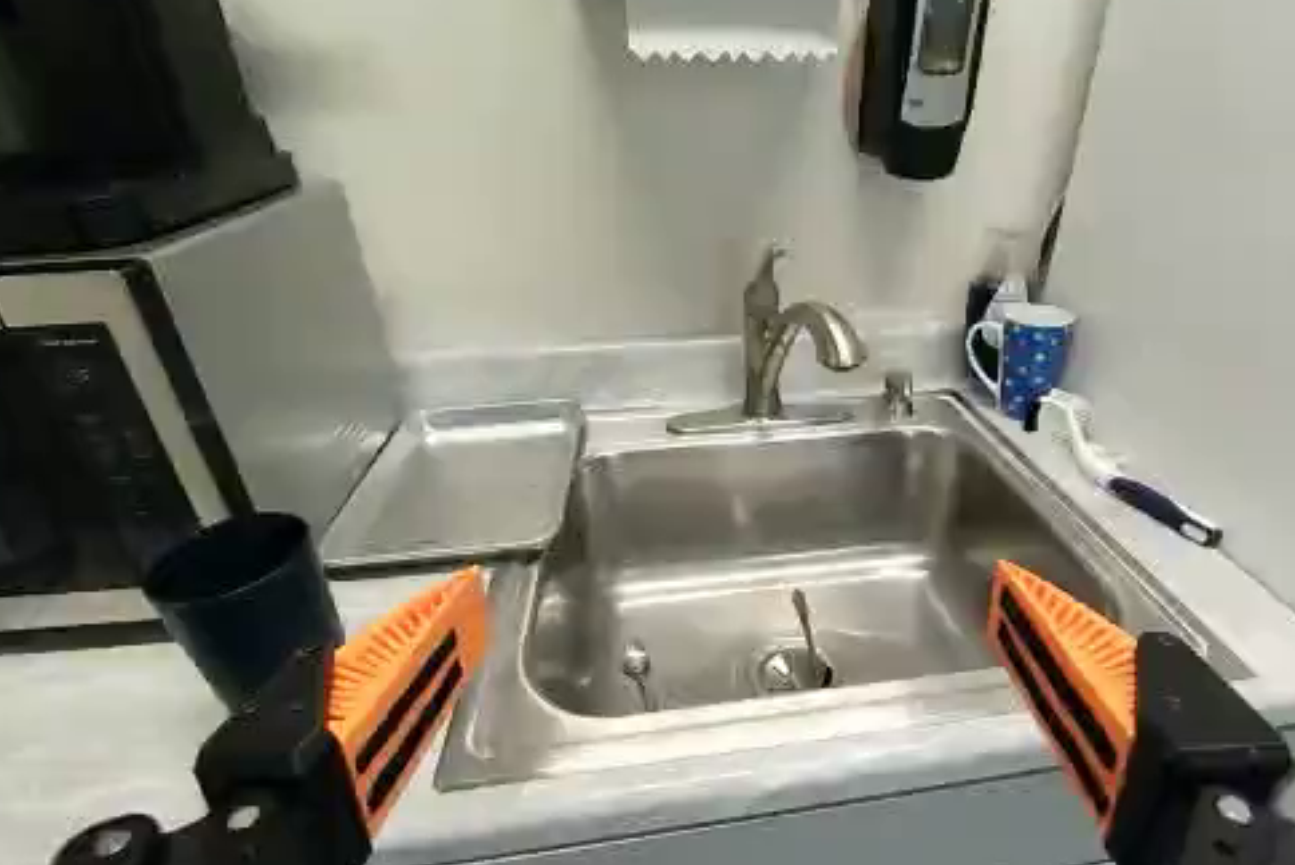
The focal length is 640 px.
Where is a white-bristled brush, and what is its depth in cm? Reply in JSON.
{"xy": [1063, 408], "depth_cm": 81.9}
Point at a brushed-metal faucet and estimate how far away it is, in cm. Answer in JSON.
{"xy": [771, 328], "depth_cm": 77.4}
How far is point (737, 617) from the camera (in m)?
0.85
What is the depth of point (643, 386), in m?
0.93
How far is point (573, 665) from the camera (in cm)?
72.6
